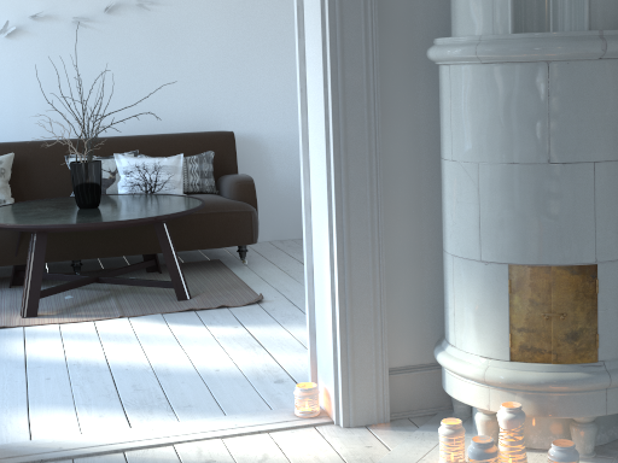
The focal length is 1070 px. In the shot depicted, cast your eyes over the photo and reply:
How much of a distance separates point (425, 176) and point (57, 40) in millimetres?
4165

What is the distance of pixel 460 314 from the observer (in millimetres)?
3535

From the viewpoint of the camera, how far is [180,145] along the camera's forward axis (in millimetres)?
7287

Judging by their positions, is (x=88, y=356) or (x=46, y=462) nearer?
(x=46, y=462)

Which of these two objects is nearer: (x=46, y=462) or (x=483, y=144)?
(x=483, y=144)

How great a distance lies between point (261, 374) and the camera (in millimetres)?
4483

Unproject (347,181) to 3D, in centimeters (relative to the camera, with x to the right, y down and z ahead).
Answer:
(13, -17, 367)

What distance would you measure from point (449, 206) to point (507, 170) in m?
0.29

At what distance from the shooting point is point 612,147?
327cm

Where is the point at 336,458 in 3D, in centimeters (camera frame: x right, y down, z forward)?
(9, 74, 350)

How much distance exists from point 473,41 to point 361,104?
50 cm

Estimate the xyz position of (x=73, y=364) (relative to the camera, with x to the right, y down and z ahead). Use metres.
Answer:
(-1.04, 0.58, 4.73)

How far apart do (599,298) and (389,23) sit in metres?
1.17

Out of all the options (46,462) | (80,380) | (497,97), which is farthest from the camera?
(80,380)

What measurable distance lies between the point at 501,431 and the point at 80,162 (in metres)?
3.55

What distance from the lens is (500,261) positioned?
337 cm

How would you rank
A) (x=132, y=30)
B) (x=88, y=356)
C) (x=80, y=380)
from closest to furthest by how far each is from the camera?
(x=80, y=380)
(x=88, y=356)
(x=132, y=30)

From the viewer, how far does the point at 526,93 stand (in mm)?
3244

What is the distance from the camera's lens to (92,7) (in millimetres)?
7243

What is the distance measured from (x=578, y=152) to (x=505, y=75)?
1.07 feet

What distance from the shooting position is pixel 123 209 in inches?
238

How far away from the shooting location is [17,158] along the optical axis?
7002 mm

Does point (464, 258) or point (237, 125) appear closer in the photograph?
point (464, 258)
